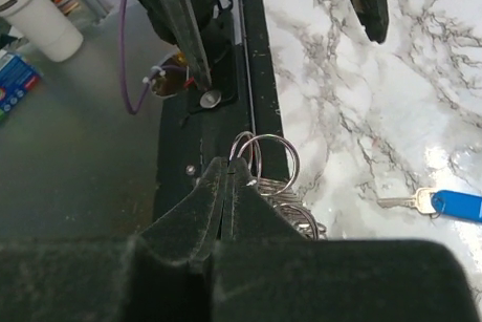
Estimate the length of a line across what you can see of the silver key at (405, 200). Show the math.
Real size: about 4.3 cm
Edge pixels: (377, 200), (430, 200)
Apparent size = 430 - 377 = 53 px
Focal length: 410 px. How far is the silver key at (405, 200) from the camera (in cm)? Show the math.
Depth = focal length * real size / apparent size = 410 * 4.3 / 53 = 33.3 cm
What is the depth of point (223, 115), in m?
0.513
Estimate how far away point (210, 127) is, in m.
0.510
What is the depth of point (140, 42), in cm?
70.9
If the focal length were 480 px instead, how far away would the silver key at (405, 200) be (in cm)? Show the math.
Depth = focal length * real size / apparent size = 480 * 4.3 / 53 = 38.9 cm
